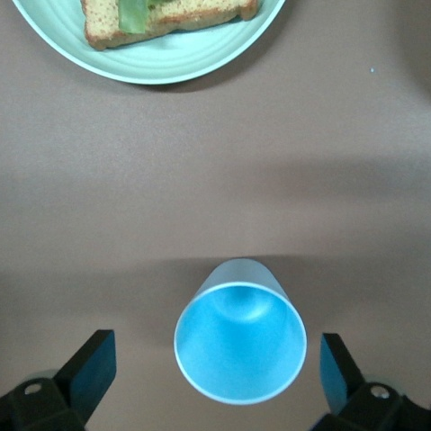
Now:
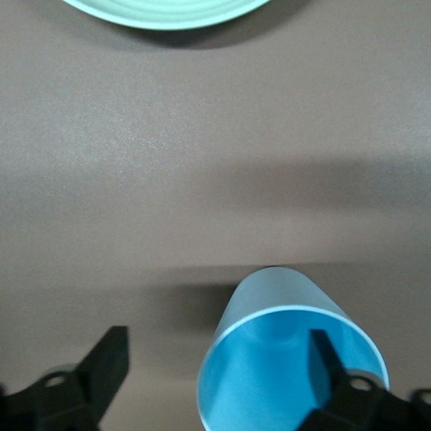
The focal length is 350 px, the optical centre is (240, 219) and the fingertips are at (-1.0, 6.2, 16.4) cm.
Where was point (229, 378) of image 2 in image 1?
[200, 336]
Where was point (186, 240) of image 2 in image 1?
[171, 238]
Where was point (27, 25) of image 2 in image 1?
[47, 76]
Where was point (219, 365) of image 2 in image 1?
[191, 327]
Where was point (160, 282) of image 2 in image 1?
[152, 271]
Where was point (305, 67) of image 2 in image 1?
[261, 105]
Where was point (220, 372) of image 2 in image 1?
[192, 331]
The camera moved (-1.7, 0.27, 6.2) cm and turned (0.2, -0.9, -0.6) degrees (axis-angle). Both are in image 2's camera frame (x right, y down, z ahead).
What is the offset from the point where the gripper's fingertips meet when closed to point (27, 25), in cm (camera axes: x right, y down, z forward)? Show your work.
Same point in image 1: (47, 76)
Lens distortion: small
Corrected for the turn = (47, 76) rotated by (-0.2, 0.9, 0.6) degrees = (56, 77)
Parallax in y = 77 - 25 = 52 px
Pixels from centre = 77 - 219 = -142 px
Depth = (focal length * move down - pixels from centre * move ahead) / parallax = (350 * 0.27 - (-142) * 6.2) / 52 = (94.5 - (-880.4)) / 52 = 974.9 / 52 = 18.7 cm
Right of the camera: about -11.5 cm
Down from the camera: about -10.5 cm
From the fingertips = (right, down, depth) - fingertips = (-11.5, -10.5, 18.7) - (-1.0, 6.2, 16.4) = (-10.5, -16.7, 2.3) cm
Between the fingers? no
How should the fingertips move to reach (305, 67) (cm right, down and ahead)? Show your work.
Same point in image 1: (261, 105)
Lens distortion: small
Corrected for the turn = (261, 105) rotated by (-0.2, 0.9, 0.6) degrees = (268, 106)
Parallax in y = 106 - 67 = 39 px
Pixels from centre = 106 - 219 = -113 px
Depth = (focal length * move down - pixels from centre * move ahead) / parallax = (350 * 0.27 - (-113) * 6.2) / 39 = (94.5 - (-700.6)) / 39 = 795.1 / 39 = 20.4 cm
Right of the camera = (x - centre x) * depth / focal length = (305 - 240) * 20.4 / 350 = 3.8 cm
Down from the camera = (y - centre y) * depth / focal length = (67 - 219) * 20.4 / 350 = -8.9 cm
From the fingertips = (right, down, depth) - fingertips = (3.8, -8.9, 20.4) - (-1.0, 6.2, 16.4) = (4.8, -15.1, 4.0) cm
Between the fingers? no
